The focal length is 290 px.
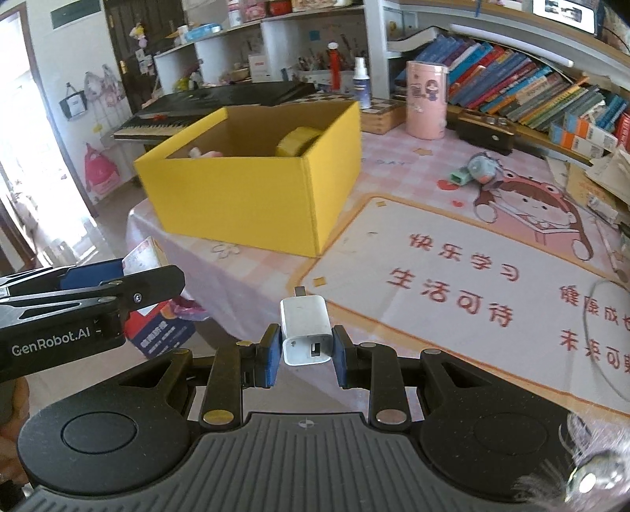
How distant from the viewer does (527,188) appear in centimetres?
39.0

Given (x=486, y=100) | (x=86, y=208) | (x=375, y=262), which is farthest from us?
(x=86, y=208)

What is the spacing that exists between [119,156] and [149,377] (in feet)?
9.269

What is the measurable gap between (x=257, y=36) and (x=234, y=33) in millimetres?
115

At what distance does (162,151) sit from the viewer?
35.9cm

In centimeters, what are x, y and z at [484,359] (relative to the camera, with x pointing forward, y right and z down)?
(21.2, 15.7, 8.5)

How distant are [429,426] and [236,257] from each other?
0.315 m

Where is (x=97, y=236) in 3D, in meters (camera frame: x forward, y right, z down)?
(1.929, -1.642, -0.202)

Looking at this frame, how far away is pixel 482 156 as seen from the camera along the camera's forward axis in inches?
14.15

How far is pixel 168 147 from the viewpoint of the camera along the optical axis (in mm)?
368

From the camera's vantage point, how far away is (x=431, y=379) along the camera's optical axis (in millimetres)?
73

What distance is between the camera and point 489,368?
0.205m

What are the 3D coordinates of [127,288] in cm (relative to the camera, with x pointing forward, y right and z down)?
(12.7, -8.8, 1.3)

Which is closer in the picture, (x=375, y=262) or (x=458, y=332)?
(x=458, y=332)

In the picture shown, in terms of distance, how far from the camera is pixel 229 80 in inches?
42.27

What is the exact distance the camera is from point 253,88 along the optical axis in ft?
2.745

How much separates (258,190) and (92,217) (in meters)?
2.676

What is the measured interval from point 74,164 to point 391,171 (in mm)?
2617

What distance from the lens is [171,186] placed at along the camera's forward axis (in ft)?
1.069

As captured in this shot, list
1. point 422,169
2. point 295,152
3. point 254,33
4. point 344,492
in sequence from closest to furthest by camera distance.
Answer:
point 344,492 → point 295,152 → point 422,169 → point 254,33

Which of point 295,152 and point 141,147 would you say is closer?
point 295,152

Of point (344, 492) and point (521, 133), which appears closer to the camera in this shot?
point (344, 492)

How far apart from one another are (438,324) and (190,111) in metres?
1.013
